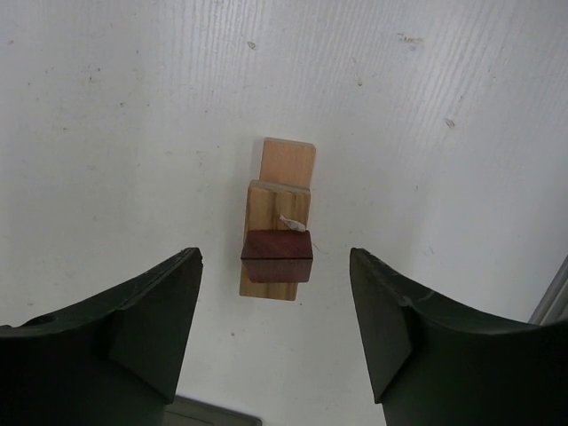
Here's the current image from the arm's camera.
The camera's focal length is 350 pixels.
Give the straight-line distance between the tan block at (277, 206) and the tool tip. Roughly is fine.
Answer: 24 mm
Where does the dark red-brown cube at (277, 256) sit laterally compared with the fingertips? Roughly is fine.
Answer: 2 mm to the right
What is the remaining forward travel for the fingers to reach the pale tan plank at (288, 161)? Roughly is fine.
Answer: 69 mm
